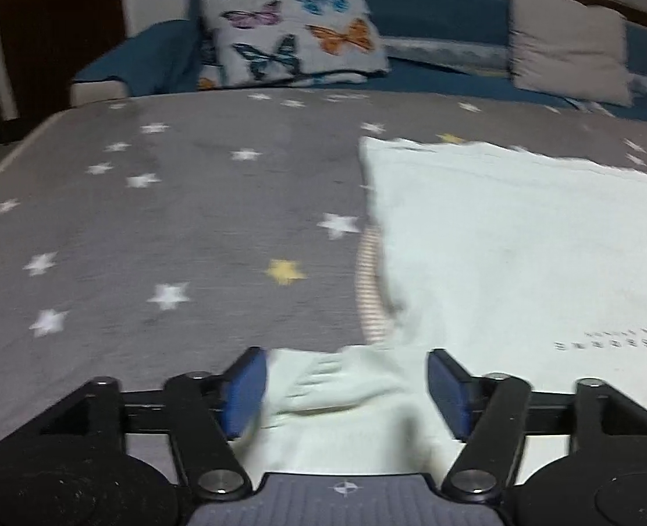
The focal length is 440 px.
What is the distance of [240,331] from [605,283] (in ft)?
0.84

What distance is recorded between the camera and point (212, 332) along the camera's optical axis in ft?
0.81

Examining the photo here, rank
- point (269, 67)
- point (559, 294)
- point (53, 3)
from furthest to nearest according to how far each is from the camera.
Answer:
point (53, 3) → point (269, 67) → point (559, 294)

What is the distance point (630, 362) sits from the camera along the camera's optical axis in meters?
0.22

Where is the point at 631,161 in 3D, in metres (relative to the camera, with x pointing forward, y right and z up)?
(0.418, 0.373, 0.122)

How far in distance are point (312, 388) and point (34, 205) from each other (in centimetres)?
33.3

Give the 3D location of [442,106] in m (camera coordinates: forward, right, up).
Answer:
(0.499, 0.146, 0.194)

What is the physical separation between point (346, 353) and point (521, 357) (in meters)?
0.10

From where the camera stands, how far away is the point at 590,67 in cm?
145.6

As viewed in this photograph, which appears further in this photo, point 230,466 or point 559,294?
point 559,294

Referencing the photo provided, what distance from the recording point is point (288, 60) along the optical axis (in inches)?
53.90

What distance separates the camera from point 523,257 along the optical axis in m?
0.29

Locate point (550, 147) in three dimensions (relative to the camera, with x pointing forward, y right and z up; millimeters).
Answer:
(427, 254, 129)

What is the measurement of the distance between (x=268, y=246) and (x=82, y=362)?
0.15 meters

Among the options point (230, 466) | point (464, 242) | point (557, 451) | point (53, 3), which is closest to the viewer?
point (230, 466)

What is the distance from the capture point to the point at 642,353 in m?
0.22

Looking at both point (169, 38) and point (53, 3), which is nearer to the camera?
point (169, 38)

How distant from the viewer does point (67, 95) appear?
1.94 metres

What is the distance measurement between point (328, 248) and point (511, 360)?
0.472 ft

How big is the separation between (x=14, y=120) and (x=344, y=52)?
203.3 centimetres

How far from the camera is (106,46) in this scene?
1.79 metres

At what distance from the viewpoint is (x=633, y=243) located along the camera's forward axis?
30.3 centimetres

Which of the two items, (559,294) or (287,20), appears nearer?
(559,294)
